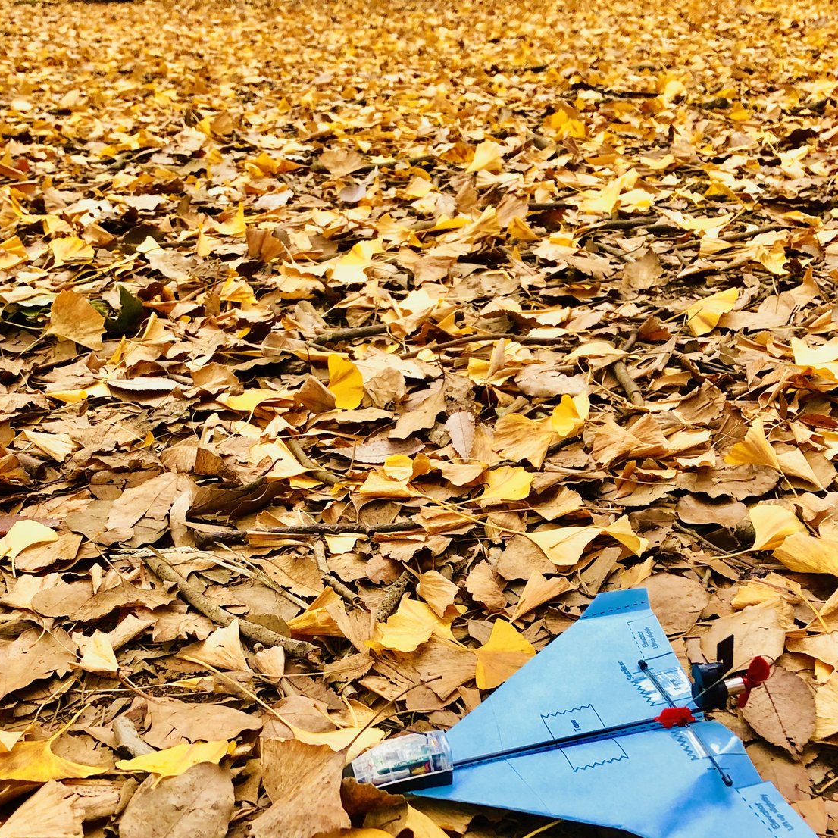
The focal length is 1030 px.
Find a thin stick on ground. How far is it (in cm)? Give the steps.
Pixel: (226, 614)
Opposite edges: (144, 562), (317, 662)
Size in pixels = sqrt((317 - 144)**2 + (662 - 562)**2) = 200 px
Actual size ~ 9.6 cm
Distance from the camera = focal length * actual size / size in pixels = 1030 * 9.6 / 200 = 49.4 cm
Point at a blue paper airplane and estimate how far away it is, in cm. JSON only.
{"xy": [614, 752], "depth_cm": 40.0}
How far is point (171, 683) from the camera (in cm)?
46.4
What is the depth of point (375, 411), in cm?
63.1
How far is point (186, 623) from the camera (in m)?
0.491
